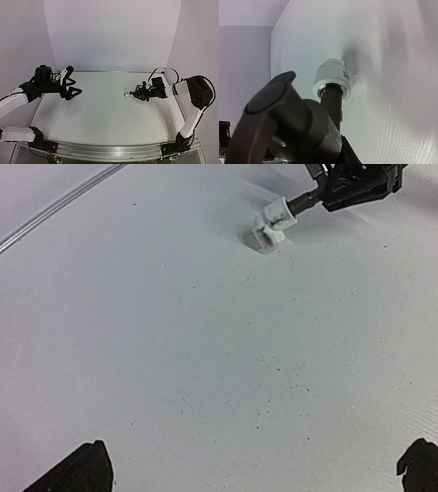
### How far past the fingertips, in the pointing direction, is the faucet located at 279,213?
39.2 cm

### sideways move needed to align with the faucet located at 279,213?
right 1.9 cm

